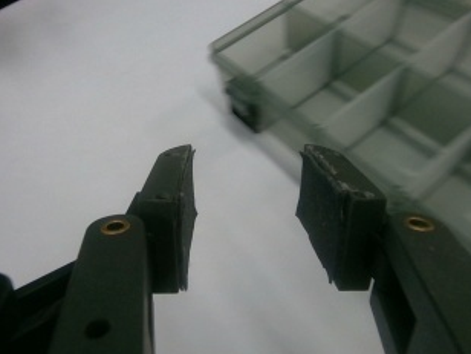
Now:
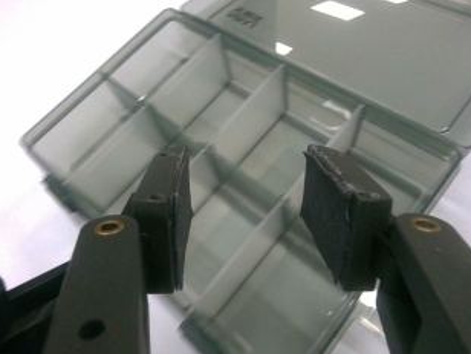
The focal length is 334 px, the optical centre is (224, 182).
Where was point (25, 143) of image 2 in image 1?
[214, 48]
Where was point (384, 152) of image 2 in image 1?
out of view
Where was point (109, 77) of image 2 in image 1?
[295, 5]
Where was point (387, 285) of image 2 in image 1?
on the gripper
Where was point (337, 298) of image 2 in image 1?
out of view
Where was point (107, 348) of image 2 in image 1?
on the gripper
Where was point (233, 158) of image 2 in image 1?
[407, 93]
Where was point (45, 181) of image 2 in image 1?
[229, 82]
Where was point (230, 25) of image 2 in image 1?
out of view
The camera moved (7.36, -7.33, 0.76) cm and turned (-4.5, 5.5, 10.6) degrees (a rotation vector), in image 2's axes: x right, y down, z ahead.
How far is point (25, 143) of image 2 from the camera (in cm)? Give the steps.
Match in image 1: (214, 48)
Lens distortion: small
Without the rotation = (214, 48) rotated by (4.5, -5.5, -10.6) degrees = (153, 22)
Disparity in x = 153 - 25 = 128 px
Pixels from centre = 153 - 224 = -71 px
Depth = (focal length * move right - pixels from centre * move ahead) / disparity = (334 * 7.36 - (-71) * 0.76) / 128 = (2458.24 - (-53.96)) / 128 = 2512.2 / 128 = 19.6 cm
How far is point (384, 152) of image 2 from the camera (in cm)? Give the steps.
Match in image 1: out of view, so can't triangulate
Depth ~ 19.3 cm
